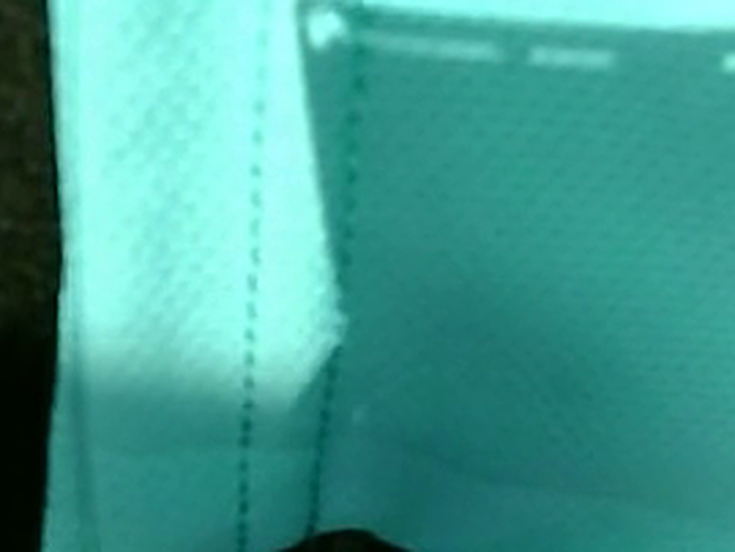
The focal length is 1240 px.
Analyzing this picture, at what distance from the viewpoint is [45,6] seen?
105mm

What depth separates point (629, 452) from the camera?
0.399 feet

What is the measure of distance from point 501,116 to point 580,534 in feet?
0.144

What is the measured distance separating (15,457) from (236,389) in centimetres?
2.3

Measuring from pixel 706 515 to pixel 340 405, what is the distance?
3.9 cm

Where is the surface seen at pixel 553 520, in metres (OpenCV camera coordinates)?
(0.019, 0.025, 0.125)

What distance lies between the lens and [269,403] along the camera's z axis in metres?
0.117

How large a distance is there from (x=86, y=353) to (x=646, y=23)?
0.058m

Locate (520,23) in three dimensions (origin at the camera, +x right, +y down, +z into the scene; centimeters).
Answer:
(1.3, -2.2, 10.9)

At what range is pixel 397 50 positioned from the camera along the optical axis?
11.0 cm

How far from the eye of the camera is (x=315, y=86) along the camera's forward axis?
4.33 inches

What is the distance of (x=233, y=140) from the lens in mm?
110

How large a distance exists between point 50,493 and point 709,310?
0.066 meters

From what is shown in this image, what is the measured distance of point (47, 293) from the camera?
11.5 centimetres

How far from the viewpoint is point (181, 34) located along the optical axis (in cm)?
10.7

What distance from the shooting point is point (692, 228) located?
0.377 feet

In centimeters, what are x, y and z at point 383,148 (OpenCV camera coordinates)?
(0.2, -1.1, 11.2)
